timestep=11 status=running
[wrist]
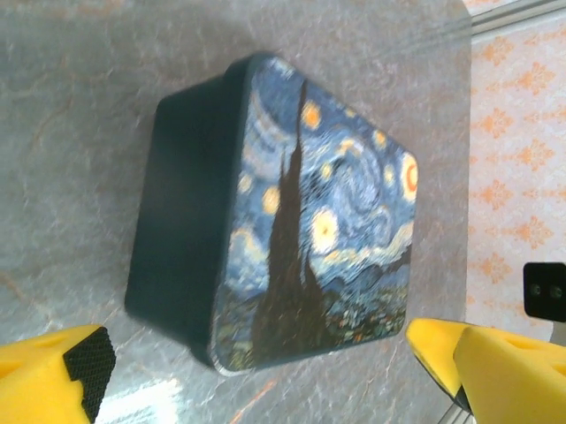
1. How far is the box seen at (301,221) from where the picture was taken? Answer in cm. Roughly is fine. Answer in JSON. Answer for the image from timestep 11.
{"estimate_cm": 16}
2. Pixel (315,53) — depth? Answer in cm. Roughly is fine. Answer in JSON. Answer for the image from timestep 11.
{"estimate_cm": 29}
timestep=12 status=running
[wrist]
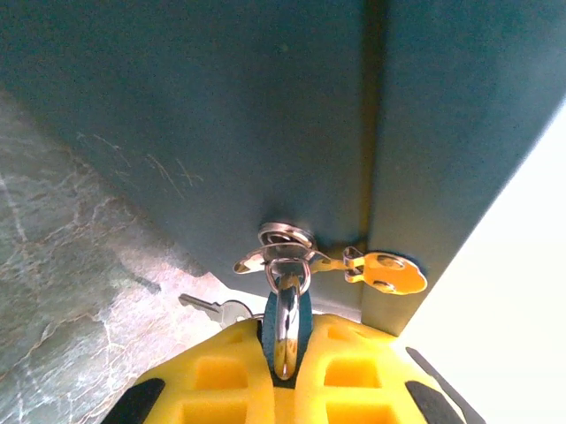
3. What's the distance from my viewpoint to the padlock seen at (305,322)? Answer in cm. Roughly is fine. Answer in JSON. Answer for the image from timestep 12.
{"estimate_cm": 8}
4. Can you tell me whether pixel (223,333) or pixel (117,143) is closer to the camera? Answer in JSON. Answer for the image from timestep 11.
{"estimate": "pixel (223,333)"}
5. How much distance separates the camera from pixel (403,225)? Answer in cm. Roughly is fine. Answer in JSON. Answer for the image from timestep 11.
{"estimate_cm": 24}
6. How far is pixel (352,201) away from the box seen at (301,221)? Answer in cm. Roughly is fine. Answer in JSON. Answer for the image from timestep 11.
{"estimate_cm": 5}
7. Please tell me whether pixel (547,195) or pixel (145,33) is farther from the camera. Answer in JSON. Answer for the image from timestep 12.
{"estimate": "pixel (547,195)"}
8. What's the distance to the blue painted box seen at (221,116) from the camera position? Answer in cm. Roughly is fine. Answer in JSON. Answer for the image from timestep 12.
{"estimate_cm": 5}
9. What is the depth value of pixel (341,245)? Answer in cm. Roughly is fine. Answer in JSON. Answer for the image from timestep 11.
{"estimate_cm": 18}
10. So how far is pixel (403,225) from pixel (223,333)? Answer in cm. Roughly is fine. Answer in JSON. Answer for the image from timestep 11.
{"estimate_cm": 16}
